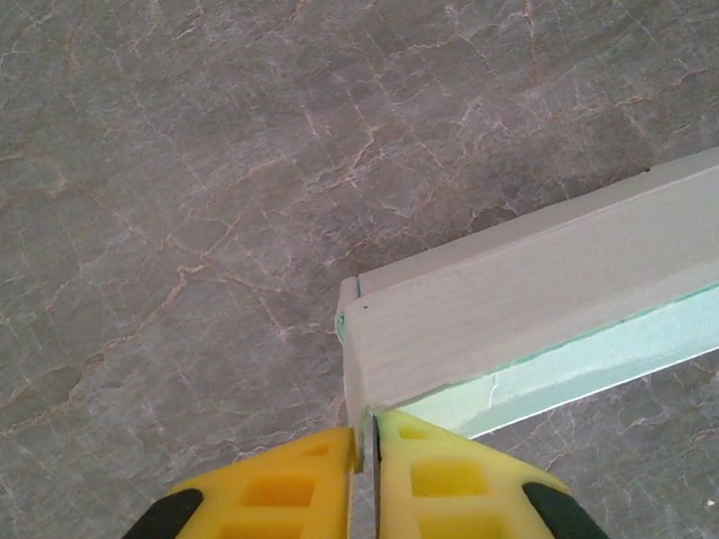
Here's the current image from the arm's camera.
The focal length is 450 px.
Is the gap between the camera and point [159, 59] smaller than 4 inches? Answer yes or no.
No.
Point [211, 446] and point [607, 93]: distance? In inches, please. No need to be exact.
Roughly 10 inches.
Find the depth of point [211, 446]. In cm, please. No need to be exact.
21 centimetres, roughly.
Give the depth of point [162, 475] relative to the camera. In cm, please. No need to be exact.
Depth: 21 centimetres.
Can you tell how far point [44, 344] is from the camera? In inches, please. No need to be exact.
Roughly 8 inches from the viewpoint.
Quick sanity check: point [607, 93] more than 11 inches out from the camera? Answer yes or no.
No.
